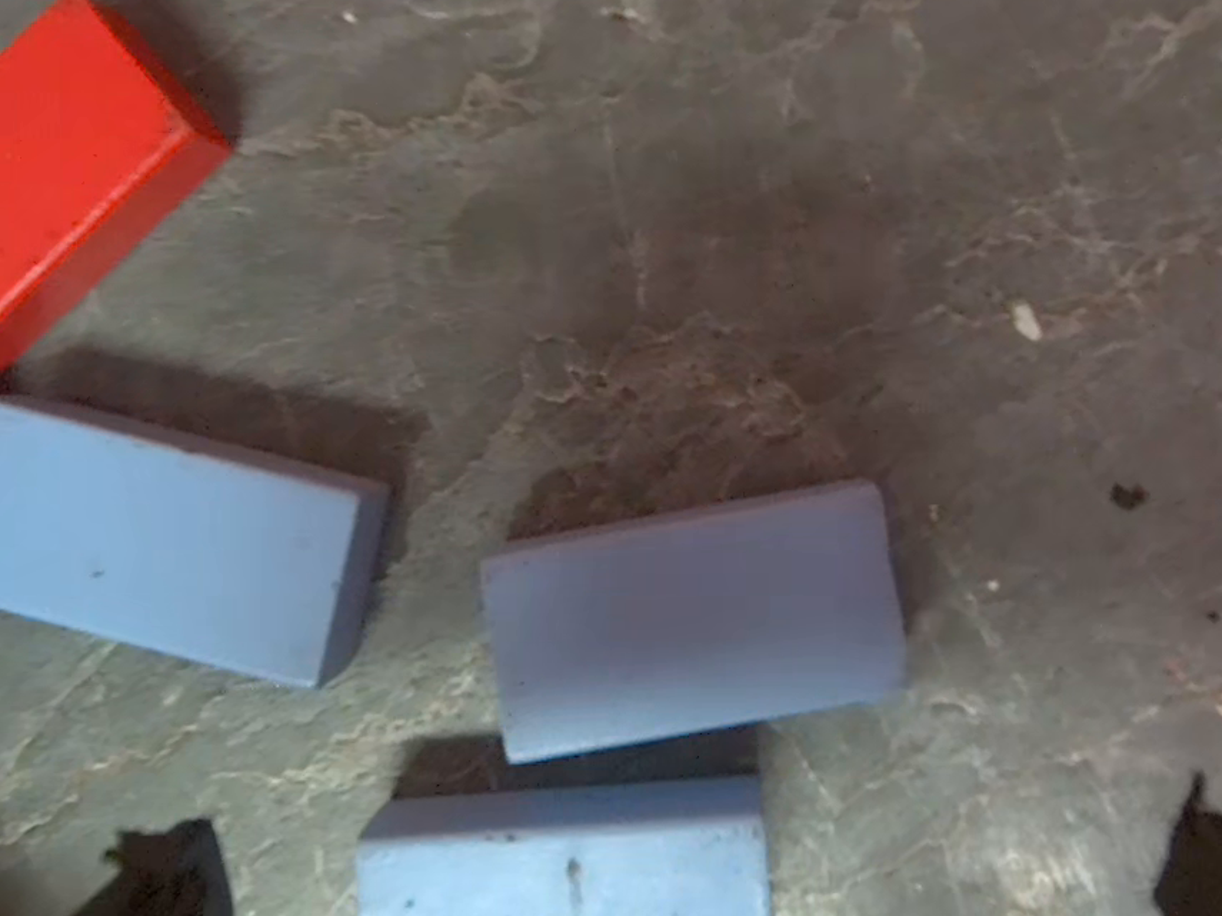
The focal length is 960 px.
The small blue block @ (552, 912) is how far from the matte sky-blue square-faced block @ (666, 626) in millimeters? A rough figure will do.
Somewhere around 41 mm.
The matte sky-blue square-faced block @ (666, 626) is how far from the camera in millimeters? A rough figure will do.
143 mm.
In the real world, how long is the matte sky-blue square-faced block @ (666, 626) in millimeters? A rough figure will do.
I'd say 60 mm.
